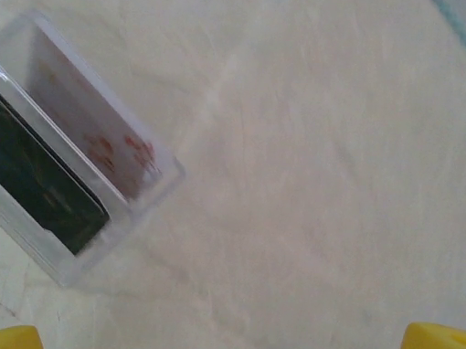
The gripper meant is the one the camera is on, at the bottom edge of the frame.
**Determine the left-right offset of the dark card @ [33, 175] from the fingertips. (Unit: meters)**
0.090 m to the left

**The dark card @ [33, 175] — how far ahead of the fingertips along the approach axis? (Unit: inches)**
3.6 in

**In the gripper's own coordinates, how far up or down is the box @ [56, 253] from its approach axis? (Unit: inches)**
1.7 in down

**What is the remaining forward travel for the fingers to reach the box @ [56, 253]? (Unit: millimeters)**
108 mm

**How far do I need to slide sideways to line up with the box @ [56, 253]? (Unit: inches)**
3.8 in to the left

